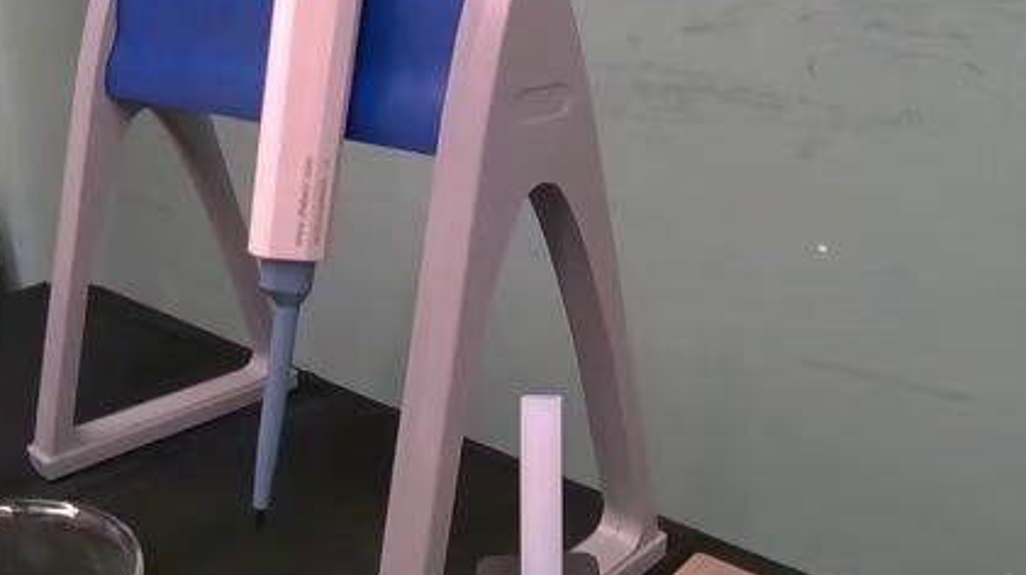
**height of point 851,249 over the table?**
2.4 inches

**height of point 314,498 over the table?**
0.0 inches

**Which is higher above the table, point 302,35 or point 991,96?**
Point 302,35

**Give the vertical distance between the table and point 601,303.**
5.3 inches

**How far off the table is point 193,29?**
9.2 inches

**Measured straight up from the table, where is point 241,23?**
9.4 inches

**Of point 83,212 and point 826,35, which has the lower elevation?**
Point 83,212

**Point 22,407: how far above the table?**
0.0 inches

